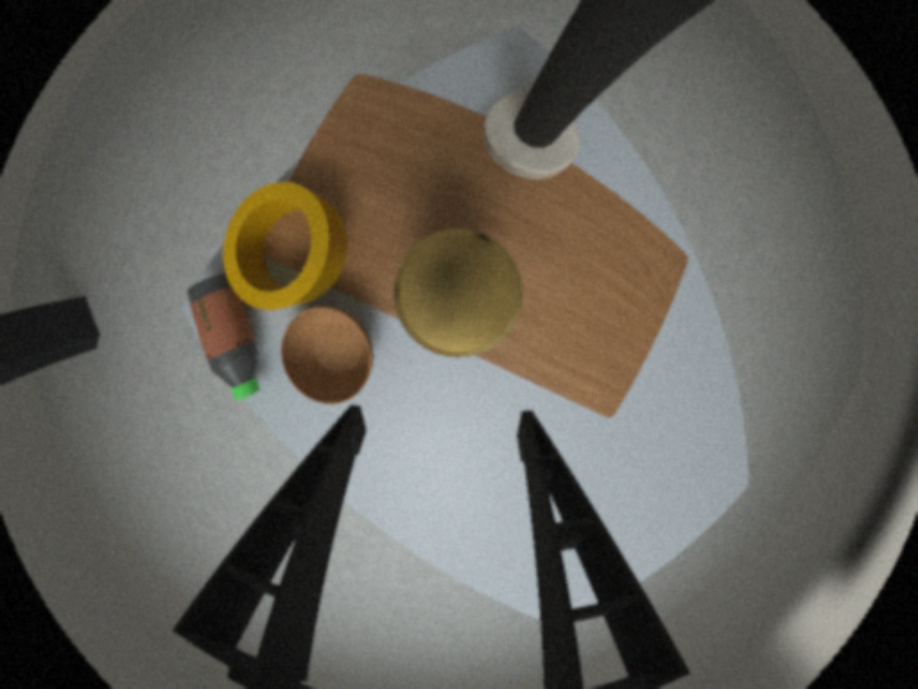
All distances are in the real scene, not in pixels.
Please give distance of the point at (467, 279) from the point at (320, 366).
around 19.2 centimeters

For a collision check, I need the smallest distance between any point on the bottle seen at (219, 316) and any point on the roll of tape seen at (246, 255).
around 1.3 centimeters

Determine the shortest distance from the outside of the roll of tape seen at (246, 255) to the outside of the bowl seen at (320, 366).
around 0.9 centimeters

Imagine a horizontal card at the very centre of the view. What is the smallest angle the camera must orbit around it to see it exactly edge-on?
around 77°

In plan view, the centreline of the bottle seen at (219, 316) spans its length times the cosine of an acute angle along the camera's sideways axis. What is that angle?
around 74°

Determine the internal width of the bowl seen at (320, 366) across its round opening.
around 8.1 centimeters

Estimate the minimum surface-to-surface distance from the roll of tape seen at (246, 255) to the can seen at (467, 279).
around 6.7 centimeters

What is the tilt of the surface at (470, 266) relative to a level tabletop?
around 0°

